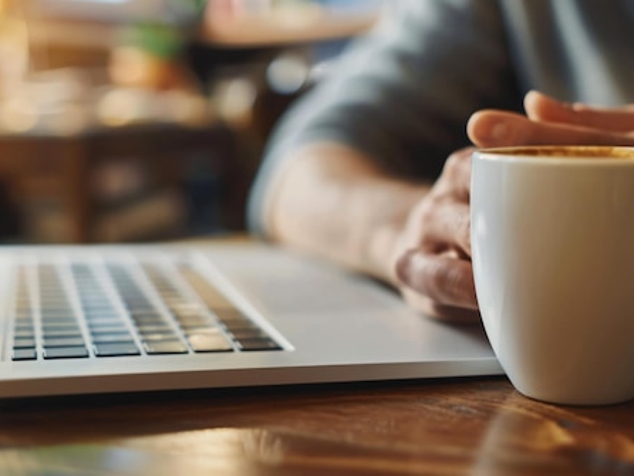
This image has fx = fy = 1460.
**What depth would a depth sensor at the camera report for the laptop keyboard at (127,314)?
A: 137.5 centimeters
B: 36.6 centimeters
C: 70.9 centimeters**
C

